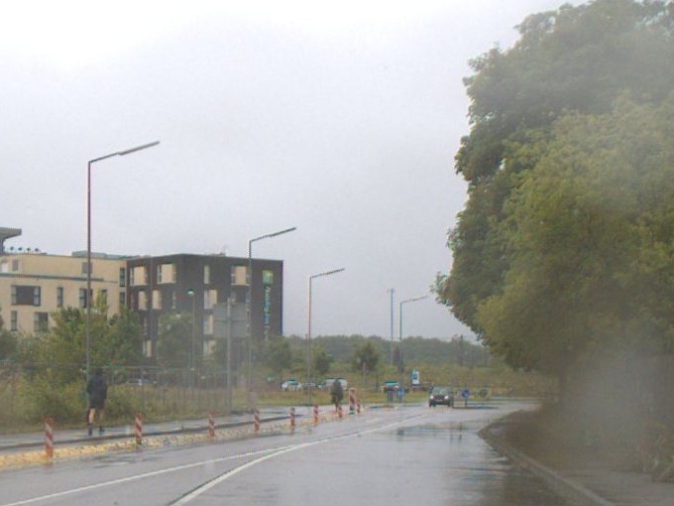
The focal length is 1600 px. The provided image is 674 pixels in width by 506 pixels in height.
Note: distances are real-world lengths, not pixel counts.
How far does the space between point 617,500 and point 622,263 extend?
19386mm

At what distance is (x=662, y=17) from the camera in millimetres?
62063

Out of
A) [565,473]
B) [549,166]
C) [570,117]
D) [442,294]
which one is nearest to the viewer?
[565,473]

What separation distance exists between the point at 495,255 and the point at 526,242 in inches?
265

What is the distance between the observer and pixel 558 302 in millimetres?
40119

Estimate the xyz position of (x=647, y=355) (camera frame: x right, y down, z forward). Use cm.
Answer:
(650, 207, 3424)

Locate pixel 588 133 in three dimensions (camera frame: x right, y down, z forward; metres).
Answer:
(6.59, -2.97, 43.36)

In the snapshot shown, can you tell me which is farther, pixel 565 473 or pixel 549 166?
pixel 549 166

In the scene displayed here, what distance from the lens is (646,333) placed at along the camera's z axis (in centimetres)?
3766

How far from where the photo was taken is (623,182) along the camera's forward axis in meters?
42.2

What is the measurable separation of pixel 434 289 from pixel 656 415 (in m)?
21.0

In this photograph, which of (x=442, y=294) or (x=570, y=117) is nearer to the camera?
(x=570, y=117)

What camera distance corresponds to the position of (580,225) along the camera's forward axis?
40.1 meters

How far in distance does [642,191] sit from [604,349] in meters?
6.08

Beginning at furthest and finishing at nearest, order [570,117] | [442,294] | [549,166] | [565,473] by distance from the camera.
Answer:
[442,294] > [570,117] > [549,166] > [565,473]

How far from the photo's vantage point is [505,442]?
136ft

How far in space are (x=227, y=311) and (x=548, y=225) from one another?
3558 cm

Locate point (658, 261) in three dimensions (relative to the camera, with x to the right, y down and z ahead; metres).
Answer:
(7.34, 0.22, 37.61)

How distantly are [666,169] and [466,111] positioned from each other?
11189 millimetres

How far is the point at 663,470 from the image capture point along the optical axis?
26.0m

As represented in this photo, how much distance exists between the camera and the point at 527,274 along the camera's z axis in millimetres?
38422

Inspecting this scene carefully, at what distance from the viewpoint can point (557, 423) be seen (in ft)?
162
